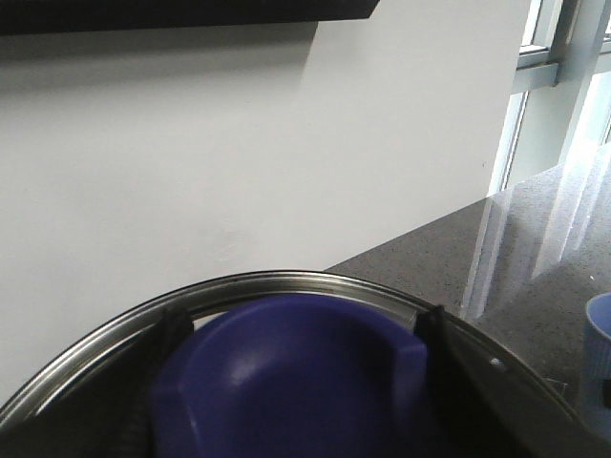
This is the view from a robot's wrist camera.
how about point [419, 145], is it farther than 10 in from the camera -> yes
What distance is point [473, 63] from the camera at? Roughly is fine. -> 25 in
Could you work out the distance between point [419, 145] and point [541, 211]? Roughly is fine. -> 11 in
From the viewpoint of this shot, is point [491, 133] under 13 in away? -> no
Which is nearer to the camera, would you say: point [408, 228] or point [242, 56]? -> point [242, 56]
